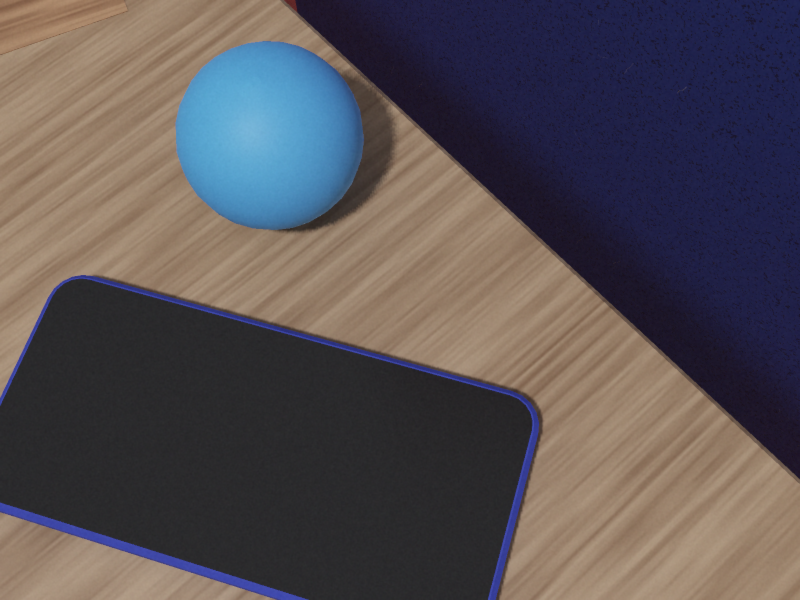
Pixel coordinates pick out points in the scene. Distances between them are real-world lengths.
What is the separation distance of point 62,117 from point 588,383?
19.9cm

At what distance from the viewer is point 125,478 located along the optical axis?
28.7 cm

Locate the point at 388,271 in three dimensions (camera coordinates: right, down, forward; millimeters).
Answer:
(-4, -9, 319)

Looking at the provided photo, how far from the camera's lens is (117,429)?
0.960 ft

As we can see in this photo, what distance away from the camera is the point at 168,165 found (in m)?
0.34

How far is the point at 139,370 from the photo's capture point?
0.30 metres

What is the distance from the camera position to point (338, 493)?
0.928ft

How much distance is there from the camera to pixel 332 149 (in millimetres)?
288

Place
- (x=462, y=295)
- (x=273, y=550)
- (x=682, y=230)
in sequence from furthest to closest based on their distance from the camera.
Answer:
(x=682, y=230)
(x=462, y=295)
(x=273, y=550)

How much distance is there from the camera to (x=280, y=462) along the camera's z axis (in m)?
0.29

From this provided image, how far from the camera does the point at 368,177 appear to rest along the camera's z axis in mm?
333

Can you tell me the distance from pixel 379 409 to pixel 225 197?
7.6 centimetres

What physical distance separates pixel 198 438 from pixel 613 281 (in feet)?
2.16

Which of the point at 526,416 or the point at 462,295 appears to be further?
the point at 462,295

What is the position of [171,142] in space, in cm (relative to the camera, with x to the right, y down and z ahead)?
(-7.7, -5.3, 34.1)

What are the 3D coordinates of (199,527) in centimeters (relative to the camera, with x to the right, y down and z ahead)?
(-5.6, 6.3, 28.0)

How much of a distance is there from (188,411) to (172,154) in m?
0.09

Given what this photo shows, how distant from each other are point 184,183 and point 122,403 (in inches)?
3.14

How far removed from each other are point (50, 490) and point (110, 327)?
0.168 feet

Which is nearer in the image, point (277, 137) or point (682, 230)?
point (277, 137)

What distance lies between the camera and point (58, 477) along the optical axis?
28.7 centimetres

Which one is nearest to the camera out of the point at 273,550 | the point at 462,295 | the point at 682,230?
the point at 273,550

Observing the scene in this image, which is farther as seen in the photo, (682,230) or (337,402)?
(682,230)
